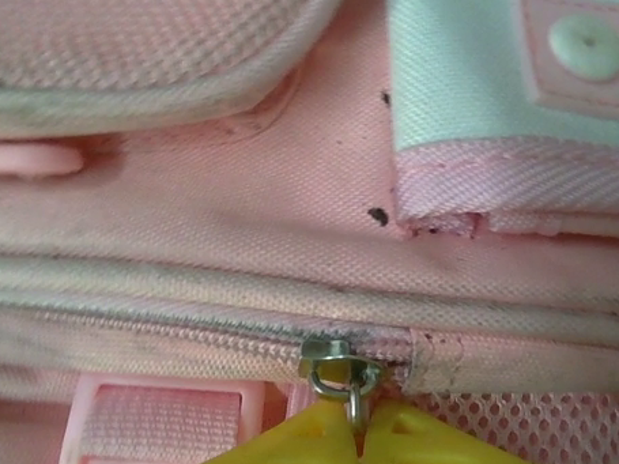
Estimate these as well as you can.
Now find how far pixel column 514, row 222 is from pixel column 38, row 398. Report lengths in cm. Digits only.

8.7

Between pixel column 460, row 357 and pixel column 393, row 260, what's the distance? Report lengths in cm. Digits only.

1.8

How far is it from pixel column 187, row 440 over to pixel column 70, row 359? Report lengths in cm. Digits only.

2.3

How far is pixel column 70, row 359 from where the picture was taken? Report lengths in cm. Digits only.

9.1

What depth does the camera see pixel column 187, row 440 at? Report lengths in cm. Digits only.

8.7

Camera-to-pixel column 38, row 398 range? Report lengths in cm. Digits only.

9.8

